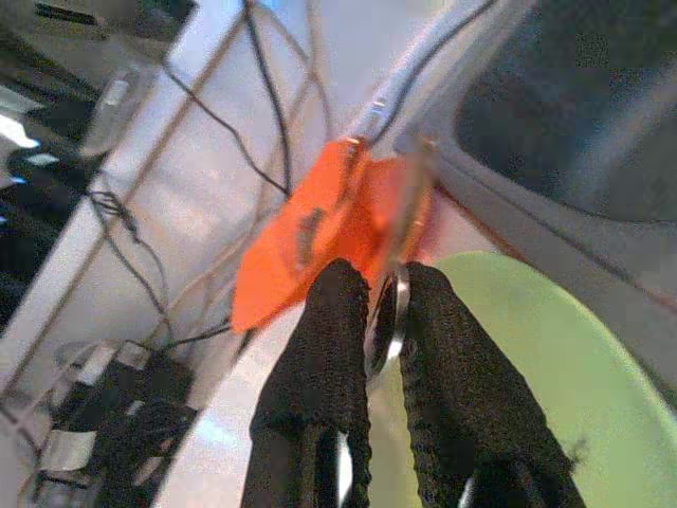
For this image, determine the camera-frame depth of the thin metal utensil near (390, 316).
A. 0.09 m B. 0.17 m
A. 0.09 m
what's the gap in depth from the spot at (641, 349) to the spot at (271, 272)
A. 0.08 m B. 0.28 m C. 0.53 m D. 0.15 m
B. 0.28 m
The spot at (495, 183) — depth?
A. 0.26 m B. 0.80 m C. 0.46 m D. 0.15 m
A. 0.26 m
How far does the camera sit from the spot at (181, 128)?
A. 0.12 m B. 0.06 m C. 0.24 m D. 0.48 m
D. 0.48 m
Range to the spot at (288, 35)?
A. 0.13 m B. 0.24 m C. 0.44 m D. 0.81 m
C. 0.44 m
